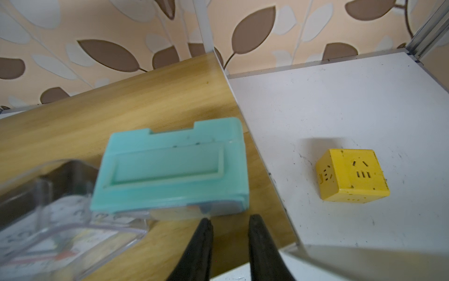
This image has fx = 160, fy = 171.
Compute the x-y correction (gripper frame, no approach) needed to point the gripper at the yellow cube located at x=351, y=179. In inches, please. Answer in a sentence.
It's 6.2 in to the right and 1.9 in down.

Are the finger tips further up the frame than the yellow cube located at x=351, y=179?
No.

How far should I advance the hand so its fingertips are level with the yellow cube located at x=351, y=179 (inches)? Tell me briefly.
Roughly 3.9 in.

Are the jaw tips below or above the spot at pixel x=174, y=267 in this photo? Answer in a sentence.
In the photo, the jaw tips are above the spot at pixel x=174, y=267.

